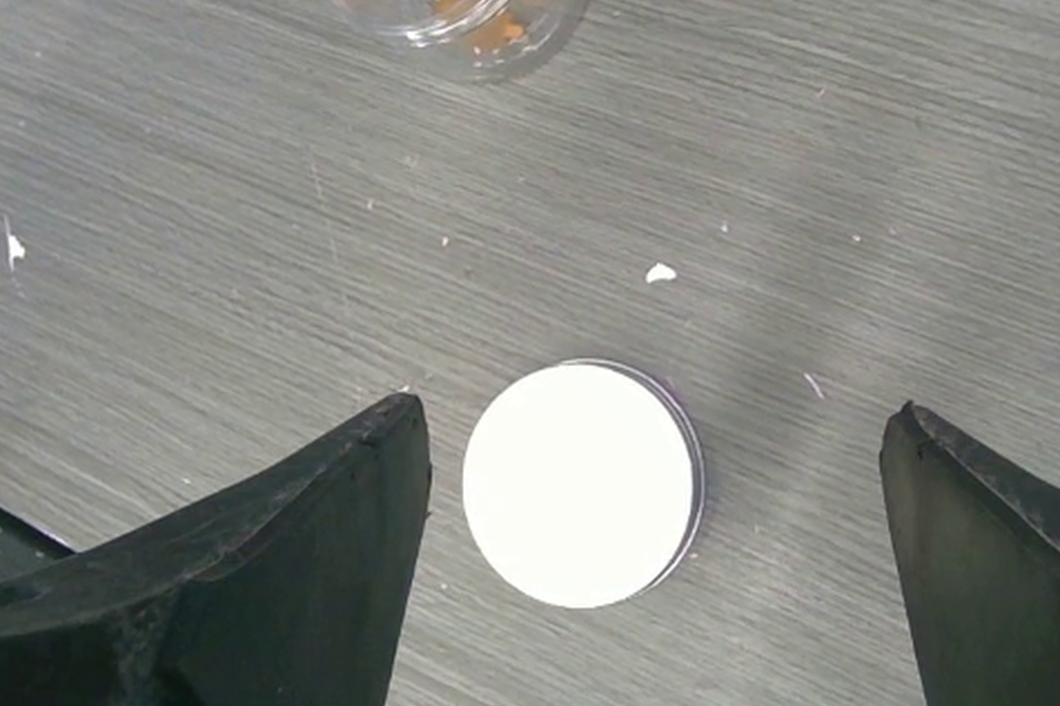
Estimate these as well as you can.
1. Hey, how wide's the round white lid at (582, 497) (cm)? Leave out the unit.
8.2
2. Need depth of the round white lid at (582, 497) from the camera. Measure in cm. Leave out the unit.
32.5
